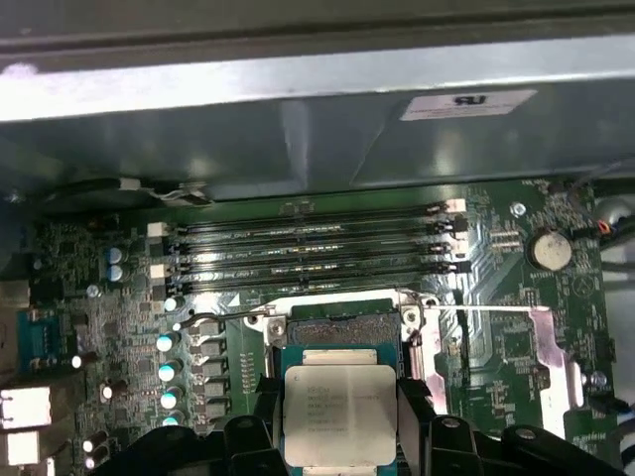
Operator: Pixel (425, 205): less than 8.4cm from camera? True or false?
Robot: False.
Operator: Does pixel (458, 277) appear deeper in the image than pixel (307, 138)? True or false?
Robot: True.
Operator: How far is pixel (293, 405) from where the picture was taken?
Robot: 15.0cm from the camera.
